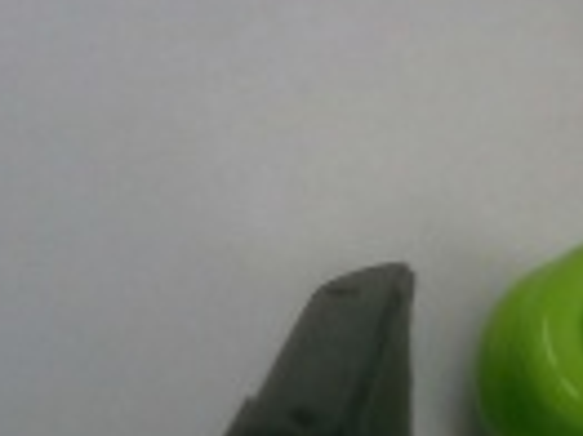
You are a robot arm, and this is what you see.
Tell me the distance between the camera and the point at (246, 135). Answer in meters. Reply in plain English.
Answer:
The range from the camera to the point at (246, 135) is 0.129 m.
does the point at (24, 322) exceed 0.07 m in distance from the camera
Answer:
Yes
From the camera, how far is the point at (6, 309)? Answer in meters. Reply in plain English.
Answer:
The distance between the camera and the point at (6, 309) comes out to 0.128 m.
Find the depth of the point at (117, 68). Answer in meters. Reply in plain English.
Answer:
From the viewpoint of this photo, the point at (117, 68) is 0.135 m away.
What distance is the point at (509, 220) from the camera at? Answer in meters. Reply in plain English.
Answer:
From where the picture was taken, the point at (509, 220) is about 0.121 m away.
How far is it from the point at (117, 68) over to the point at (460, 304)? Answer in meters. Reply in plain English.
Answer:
The distance separating the point at (117, 68) and the point at (460, 304) is roughly 0.054 m.
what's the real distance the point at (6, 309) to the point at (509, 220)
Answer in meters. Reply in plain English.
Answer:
The distance from the point at (6, 309) to the point at (509, 220) is 0.063 m.
